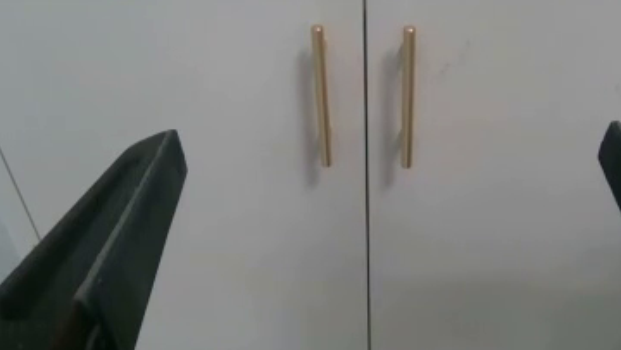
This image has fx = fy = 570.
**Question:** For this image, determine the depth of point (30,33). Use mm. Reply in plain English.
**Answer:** From the viewpoint of this photo, point (30,33) is 526 millimeters away.

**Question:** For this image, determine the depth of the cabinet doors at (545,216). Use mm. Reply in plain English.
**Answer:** From the viewpoint of this photo, the cabinet doors at (545,216) is 591 millimeters away.

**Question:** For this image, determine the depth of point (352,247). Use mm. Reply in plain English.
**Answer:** From the viewpoint of this photo, point (352,247) is 646 millimeters away.

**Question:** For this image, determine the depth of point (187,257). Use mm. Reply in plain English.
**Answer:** From the viewpoint of this photo, point (187,257) is 677 millimeters away.

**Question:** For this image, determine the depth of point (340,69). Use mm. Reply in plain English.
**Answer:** From the viewpoint of this photo, point (340,69) is 515 millimeters away.

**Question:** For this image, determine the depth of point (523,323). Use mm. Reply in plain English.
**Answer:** From the viewpoint of this photo, point (523,323) is 696 millimeters away.

